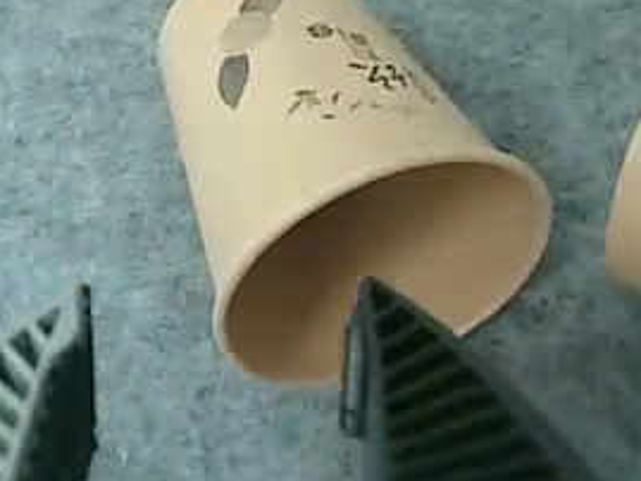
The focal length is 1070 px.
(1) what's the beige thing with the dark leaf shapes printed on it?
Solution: a paper cup
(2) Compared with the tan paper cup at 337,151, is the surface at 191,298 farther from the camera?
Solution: yes
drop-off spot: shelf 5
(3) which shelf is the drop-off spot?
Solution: the drop-off spot is shelf 5.
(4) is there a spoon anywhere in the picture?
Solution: no, there isn't
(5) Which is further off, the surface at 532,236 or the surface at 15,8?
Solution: the surface at 15,8
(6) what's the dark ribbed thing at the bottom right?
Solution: a gripper finger
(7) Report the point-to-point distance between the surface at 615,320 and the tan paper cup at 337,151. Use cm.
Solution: approx. 8.7 cm
